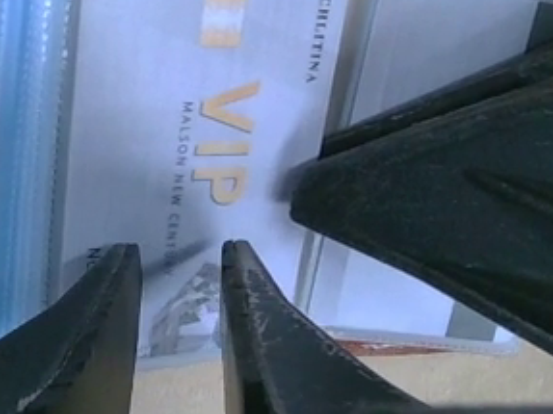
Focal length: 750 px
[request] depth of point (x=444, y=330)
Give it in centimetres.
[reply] 20.4 cm.
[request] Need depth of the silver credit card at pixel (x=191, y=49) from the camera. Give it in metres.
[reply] It's 0.139 m away.
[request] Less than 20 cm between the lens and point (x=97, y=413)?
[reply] Yes
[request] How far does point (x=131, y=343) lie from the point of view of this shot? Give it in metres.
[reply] I'd say 0.135 m.
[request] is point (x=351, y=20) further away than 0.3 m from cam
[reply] No
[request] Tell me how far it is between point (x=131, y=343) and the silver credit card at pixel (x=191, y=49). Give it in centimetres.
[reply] They're about 5.5 cm apart.
